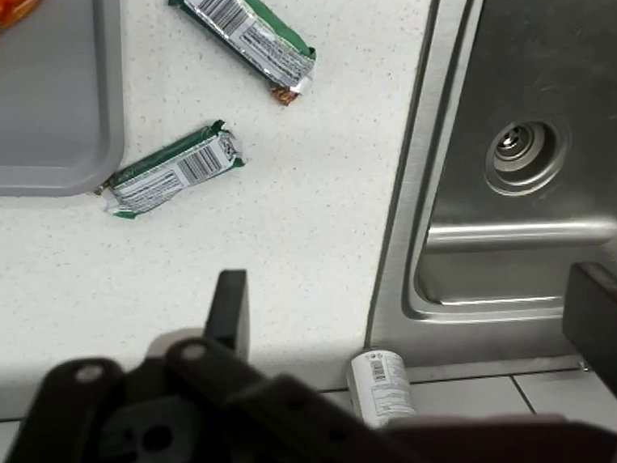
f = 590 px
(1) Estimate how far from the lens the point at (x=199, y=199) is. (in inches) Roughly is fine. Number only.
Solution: 22
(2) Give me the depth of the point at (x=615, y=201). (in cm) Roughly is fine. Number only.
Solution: 81
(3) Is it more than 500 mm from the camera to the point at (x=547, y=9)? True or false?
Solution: true
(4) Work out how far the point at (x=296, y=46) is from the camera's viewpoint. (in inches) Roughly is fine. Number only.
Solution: 18
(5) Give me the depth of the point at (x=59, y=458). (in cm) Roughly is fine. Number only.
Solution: 8
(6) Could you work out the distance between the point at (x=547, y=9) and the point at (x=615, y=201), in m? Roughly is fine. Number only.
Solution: 0.31
